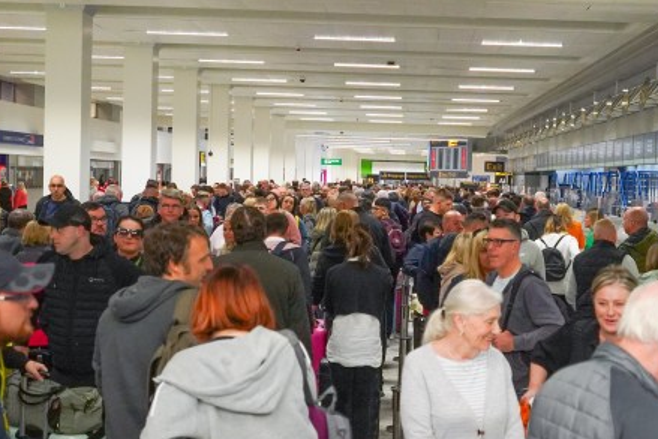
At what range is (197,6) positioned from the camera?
1686 centimetres

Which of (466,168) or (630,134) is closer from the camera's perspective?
(630,134)

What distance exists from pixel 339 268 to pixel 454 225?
3.23 m

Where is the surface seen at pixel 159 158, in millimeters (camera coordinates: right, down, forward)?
(-7438, -2711, 46489)

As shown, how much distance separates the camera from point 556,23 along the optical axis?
16.9 m

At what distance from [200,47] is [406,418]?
19.0 metres

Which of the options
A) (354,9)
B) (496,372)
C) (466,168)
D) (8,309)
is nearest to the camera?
(8,309)

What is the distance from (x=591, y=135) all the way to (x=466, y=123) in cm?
1918

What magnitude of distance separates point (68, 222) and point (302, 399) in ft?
9.68

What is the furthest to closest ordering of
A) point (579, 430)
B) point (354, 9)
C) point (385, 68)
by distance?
point (385, 68), point (354, 9), point (579, 430)

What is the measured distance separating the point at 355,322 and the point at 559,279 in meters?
3.23

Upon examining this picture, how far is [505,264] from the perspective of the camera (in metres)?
5.34

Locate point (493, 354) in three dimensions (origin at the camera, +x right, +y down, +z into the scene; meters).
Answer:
(0.57, 0.47, 3.51)

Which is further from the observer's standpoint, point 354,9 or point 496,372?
point 354,9

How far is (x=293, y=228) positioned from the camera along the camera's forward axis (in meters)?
7.07

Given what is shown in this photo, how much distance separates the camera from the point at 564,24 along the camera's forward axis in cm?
1706

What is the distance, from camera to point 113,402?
3699 millimetres

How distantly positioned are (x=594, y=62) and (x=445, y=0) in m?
9.14

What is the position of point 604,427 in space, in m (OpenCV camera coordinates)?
(0.55, 0.42, 2.02)

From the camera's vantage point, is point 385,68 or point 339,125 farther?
point 339,125

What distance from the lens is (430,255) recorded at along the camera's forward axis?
9.63 m

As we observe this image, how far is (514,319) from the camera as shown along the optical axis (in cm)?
496

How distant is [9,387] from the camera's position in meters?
4.46
